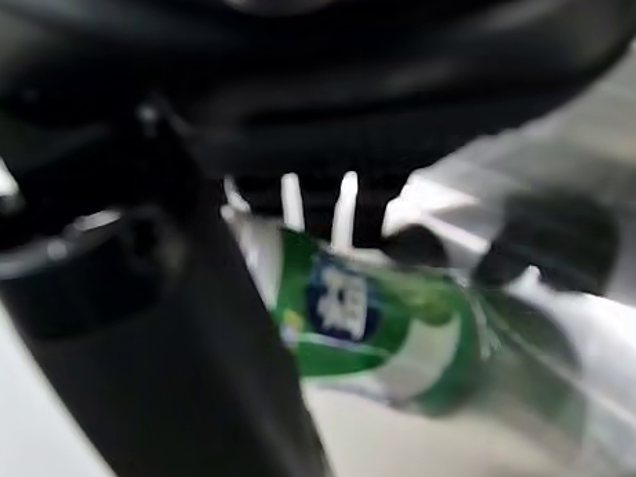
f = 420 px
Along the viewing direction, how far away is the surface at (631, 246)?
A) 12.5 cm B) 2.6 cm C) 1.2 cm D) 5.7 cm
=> A
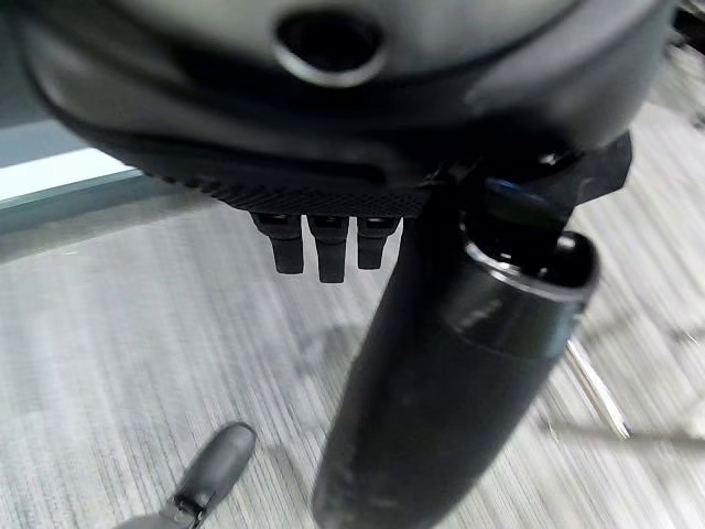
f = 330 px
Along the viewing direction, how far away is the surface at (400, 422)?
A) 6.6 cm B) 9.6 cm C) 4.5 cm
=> A
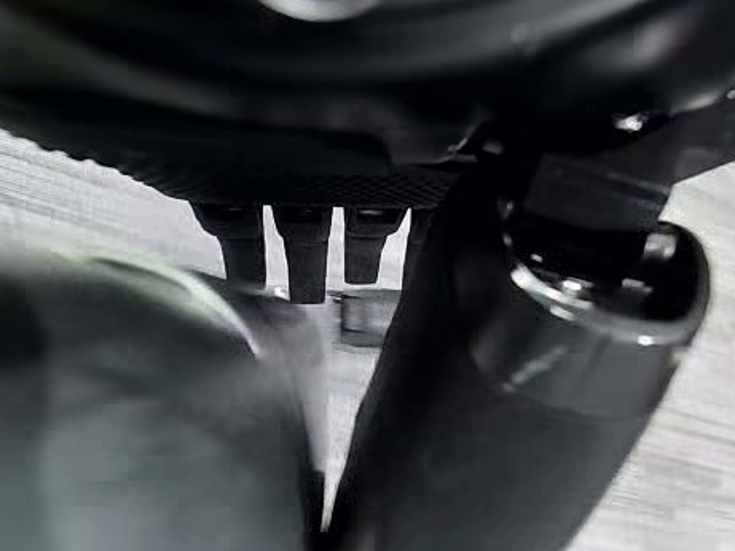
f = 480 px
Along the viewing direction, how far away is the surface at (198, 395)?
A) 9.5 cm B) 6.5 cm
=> B
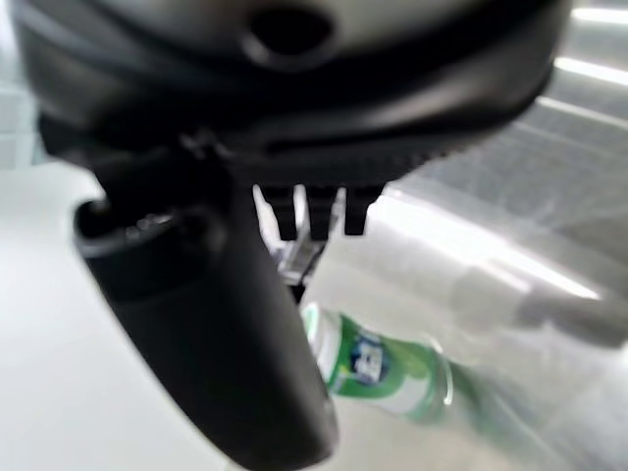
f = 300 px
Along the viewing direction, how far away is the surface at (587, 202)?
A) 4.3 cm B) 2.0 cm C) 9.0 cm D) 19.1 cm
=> D
